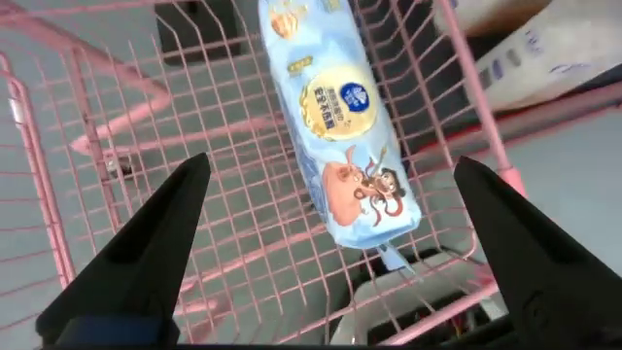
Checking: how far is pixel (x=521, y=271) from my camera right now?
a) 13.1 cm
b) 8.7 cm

b

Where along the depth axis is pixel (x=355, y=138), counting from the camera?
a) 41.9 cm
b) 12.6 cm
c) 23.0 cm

c

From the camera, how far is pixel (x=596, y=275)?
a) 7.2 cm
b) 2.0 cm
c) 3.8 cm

a

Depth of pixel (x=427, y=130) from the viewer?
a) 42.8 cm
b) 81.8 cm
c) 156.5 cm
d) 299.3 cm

a

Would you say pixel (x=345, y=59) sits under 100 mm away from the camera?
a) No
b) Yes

a

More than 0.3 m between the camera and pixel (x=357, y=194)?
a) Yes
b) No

b

